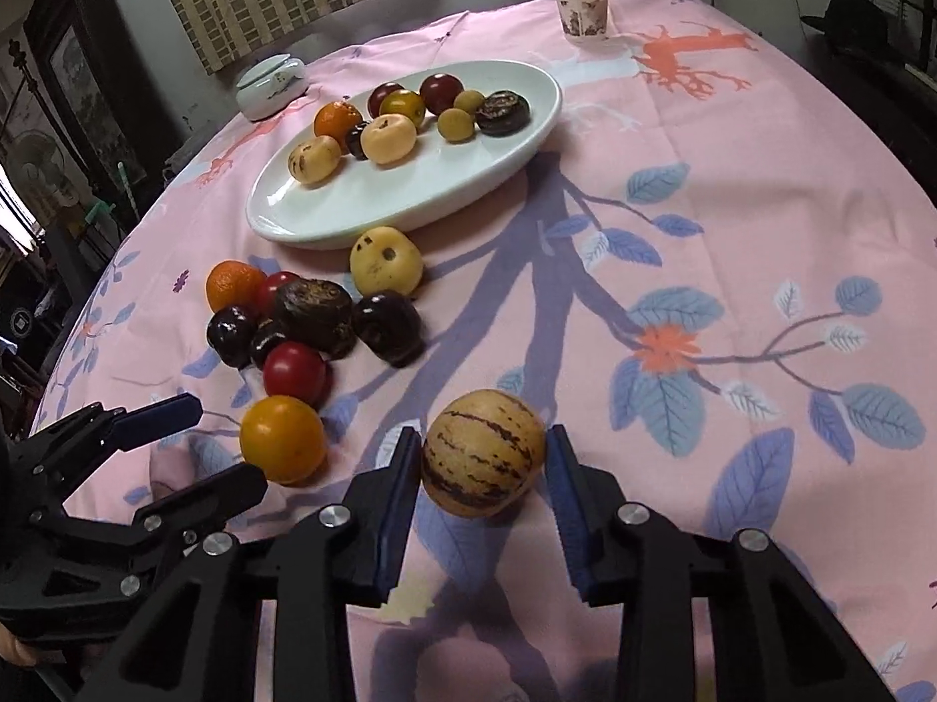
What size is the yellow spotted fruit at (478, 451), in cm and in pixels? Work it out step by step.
Real size ≈ 3.1 cm
Opposite edges: (440, 413), (522, 494)
Size in the image = √((522 − 440)² + (494 − 413)²) = 115 px
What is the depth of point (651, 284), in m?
0.178
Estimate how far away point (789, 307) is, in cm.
14.6
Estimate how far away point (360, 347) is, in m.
0.201
